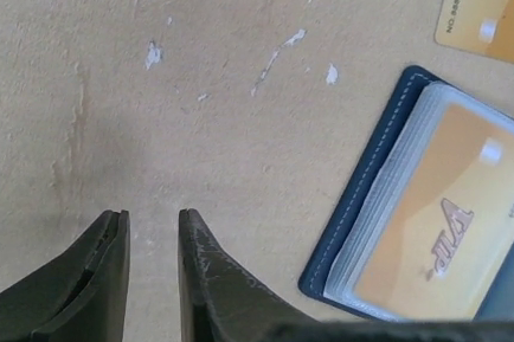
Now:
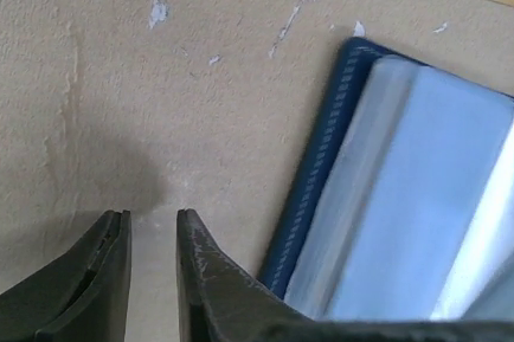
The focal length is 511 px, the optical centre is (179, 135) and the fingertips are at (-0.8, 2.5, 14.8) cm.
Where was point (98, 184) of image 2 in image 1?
[99, 203]
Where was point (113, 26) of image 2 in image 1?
[114, 67]
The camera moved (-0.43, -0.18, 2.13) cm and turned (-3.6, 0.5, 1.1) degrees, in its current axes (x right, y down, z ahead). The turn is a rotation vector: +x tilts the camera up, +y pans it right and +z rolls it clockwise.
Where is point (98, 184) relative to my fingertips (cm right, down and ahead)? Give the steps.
Same point in image 1: (99, 203)
Lens distortion: small
Corrected for the turn = (99, 203) rotated by (3.6, -0.5, -1.1) degrees = (96, 172)
Disparity in y = 172 - 184 = -12 px
Pixels from centre = 172 - 135 = 37 px
Depth = (focal length * move down - pixels from centre * move ahead) / disparity = (511 * (-0.18) - 37 * 2.13) / (-12) = (-91.98 - 78.81) / (-12) = -170.79 / (-12) = 14.2 cm
Right of the camera = (x - centre x) * depth / focal length = (98 - 179) * 14.2 / 511 = -2.3 cm
Down from the camera = (y - centre y) * depth / focal length = (184 - 135) * 14.2 / 511 = 1.4 cm
From the fingertips = (right, down, depth) - fingertips = (-2.3, 1.4, 14.2) - (-0.8, 2.5, 14.8) = (-1.5, -1.1, -0.6) cm
Would closing now pinch that exact spot? maybe
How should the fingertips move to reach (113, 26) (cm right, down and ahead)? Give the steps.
Same point in image 1: (114, 67)
Lens distortion: small
Corrected for the turn = (114, 67) rotated by (3.6, -0.5, -1.1) degrees = (107, 35)
Disparity in y = 35 - 26 = 9 px, too small to triangulate
Depth: about 14.1 cm
Right of the camera = (x - centre x) * depth / focal length = (113 - 179) * 14.1 / 511 = -1.8 cm
Down from the camera = (y - centre y) * depth / focal length = (26 - 135) * 14.1 / 511 = -3.0 cm
From the fingertips = (right, down, depth) - fingertips = (-1.8, -3.0, 14.1) - (-0.8, 2.5, 14.8) = (-1.0, -5.5, -0.7) cm
Would closing now pinch that exact spot? no
